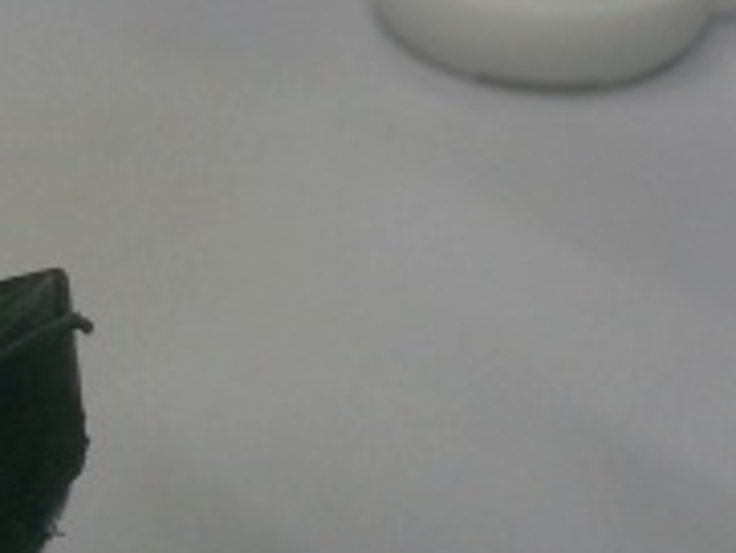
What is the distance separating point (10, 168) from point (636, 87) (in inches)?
7.52

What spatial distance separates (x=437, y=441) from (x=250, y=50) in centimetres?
17.0

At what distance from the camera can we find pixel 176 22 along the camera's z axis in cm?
31.2

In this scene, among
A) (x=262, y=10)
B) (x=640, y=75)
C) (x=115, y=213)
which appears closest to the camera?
(x=115, y=213)

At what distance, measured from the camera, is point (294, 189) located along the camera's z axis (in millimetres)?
241

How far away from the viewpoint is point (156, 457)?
0.178 m

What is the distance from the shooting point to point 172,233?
0.745 ft

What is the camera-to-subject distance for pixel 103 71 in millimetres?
287

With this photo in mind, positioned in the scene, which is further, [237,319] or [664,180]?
[664,180]

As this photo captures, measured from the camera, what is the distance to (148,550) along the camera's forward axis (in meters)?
0.163

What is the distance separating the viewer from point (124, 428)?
0.599ft

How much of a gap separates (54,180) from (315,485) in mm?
123

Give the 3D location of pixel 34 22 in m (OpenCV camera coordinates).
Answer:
(-0.115, -0.088, 0.311)

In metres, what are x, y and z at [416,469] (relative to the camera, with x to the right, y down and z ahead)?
(0.010, 0.038, 0.174)

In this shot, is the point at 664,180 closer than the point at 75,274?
No

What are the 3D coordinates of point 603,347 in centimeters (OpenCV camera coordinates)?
(5.3, 1.6, 19.8)

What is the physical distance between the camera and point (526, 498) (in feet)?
0.555

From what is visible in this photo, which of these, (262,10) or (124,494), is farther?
(262,10)

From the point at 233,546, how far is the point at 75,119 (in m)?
0.153

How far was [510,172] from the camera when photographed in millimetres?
246

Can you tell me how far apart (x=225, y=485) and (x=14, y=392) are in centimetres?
10.2

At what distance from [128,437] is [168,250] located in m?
0.057

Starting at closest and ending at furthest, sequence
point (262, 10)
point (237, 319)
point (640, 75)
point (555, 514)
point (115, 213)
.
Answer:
point (555, 514)
point (237, 319)
point (115, 213)
point (640, 75)
point (262, 10)
